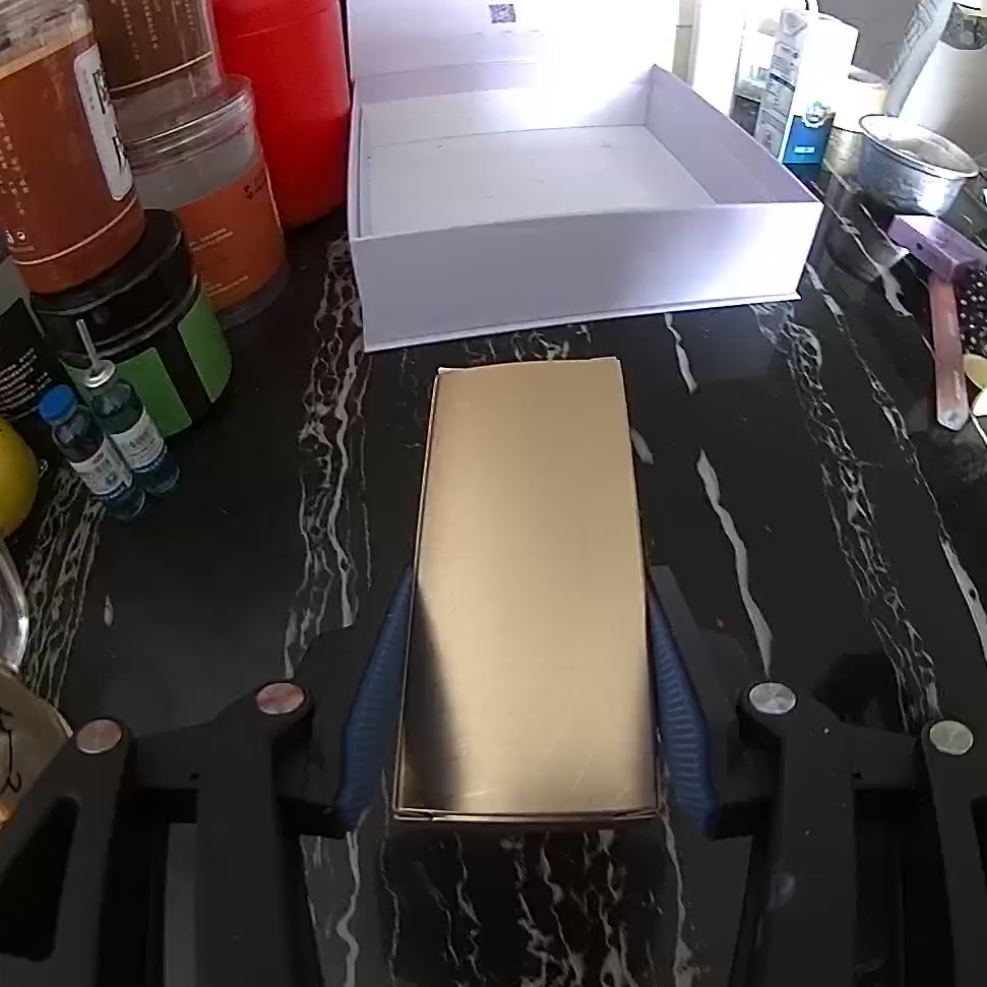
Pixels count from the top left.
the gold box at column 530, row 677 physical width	4.3 centimetres
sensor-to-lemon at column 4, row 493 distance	18.7 centimetres
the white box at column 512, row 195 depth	36.4 centimetres
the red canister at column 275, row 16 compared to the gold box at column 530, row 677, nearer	the gold box
